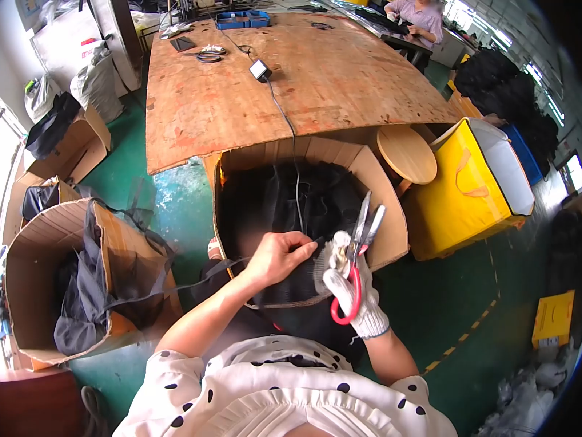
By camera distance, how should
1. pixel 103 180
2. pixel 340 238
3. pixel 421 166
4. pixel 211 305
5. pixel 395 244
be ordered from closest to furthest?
pixel 211 305 → pixel 340 238 → pixel 395 244 → pixel 421 166 → pixel 103 180

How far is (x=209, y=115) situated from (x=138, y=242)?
0.53 metres

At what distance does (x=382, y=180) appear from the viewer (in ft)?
2.31

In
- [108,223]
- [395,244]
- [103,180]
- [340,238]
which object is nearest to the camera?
[340,238]

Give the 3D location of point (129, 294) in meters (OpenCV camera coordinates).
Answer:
(-0.374, 0.181, 0.405)

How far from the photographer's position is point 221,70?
58.1 cm

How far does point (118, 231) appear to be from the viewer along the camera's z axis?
1.804 feet

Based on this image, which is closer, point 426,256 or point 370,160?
point 370,160

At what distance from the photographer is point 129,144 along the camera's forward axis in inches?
51.98

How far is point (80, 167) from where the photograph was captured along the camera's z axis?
3.596 feet

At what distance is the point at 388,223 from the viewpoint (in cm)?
70.5

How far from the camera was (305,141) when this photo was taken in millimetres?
728

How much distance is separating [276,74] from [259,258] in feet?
1.91

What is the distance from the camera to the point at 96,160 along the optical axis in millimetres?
1129

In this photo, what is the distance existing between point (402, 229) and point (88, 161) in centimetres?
198.0

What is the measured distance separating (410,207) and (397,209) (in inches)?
19.21

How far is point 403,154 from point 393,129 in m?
0.12

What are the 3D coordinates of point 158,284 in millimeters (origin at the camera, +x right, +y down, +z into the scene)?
(-282, 143, 409)

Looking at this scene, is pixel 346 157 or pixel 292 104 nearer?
pixel 292 104

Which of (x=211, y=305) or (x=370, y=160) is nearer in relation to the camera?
(x=211, y=305)

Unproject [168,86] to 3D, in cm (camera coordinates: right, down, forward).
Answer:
(-36.5, -41.6, 52.8)

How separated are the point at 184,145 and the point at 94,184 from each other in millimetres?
1203

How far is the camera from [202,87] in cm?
53.5
